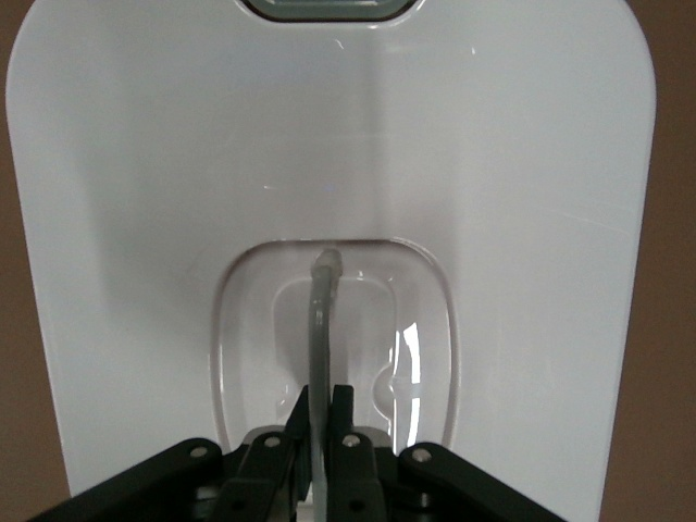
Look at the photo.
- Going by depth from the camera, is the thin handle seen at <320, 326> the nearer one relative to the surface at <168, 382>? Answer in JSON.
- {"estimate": true}
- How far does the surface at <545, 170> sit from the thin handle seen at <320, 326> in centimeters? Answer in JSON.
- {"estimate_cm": 9.7}
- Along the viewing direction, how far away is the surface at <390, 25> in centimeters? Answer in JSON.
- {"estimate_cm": 14.1}
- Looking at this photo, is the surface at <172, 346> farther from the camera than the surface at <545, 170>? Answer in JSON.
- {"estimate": true}
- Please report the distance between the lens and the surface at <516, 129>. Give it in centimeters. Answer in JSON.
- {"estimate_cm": 14.4}
